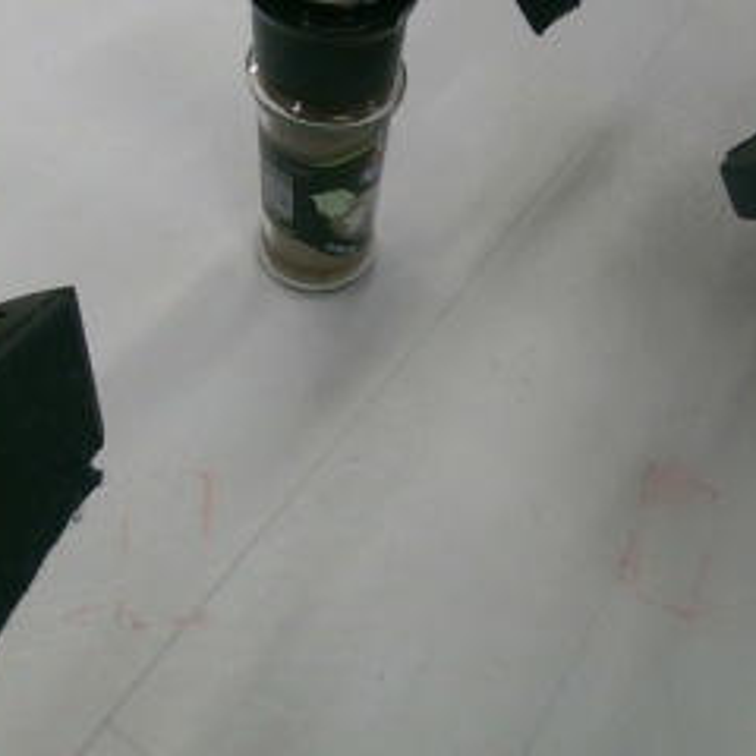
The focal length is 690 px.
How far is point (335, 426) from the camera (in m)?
0.22
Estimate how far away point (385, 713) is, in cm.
17.9
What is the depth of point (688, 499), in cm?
22.0
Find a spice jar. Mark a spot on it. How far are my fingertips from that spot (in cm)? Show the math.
Where the fingertips would meet: at (427, 348), depth ≈ 10.8 cm
Spice jar: at (326, 55), depth ≈ 15.9 cm
Ahead = object depth - fingertip depth = 15.9 - 10.8 = 5.1 cm
Right of the fingertips ≈ -2.1 cm
Down from the fingertips ≈ -7.1 cm
Total distance = √(ahead² + right² + down²) = √(5.1² + (-2.1)² + (-7.1)²) = 9.0 cm
